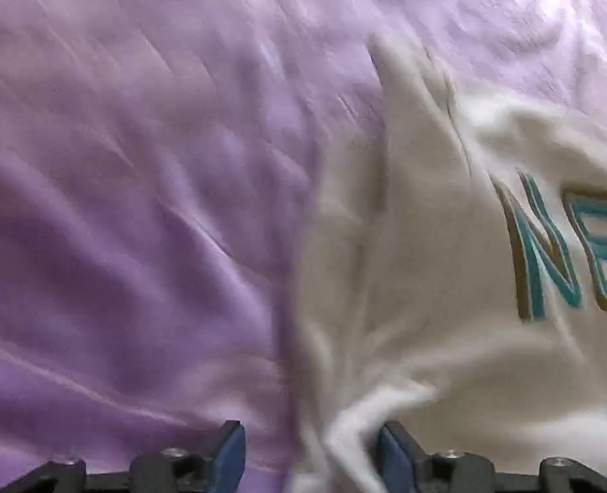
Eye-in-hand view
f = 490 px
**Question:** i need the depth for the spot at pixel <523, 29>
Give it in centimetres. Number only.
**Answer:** 42.0

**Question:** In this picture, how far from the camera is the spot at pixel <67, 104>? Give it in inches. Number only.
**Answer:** 6.5

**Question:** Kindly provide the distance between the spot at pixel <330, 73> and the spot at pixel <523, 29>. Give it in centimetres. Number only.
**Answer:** 29.5

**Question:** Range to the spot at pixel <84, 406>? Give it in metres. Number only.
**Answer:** 0.133

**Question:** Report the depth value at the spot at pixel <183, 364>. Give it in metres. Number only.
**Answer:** 0.151

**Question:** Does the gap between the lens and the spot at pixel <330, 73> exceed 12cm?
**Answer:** yes

